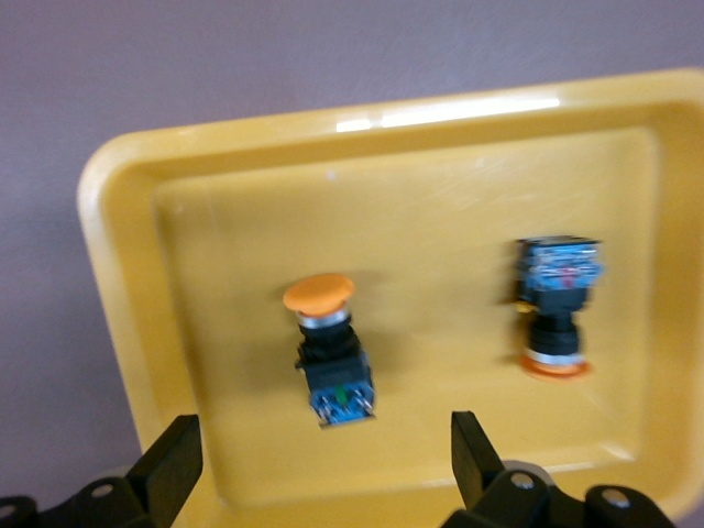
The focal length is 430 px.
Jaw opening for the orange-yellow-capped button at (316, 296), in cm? roughly 3.6 centimetres
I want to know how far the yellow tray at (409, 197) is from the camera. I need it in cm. roughly 23.5 centimetres
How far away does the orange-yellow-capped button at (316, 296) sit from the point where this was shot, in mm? roughly 222 millimetres
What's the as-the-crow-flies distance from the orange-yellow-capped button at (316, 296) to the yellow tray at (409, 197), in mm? roughly 75 millimetres
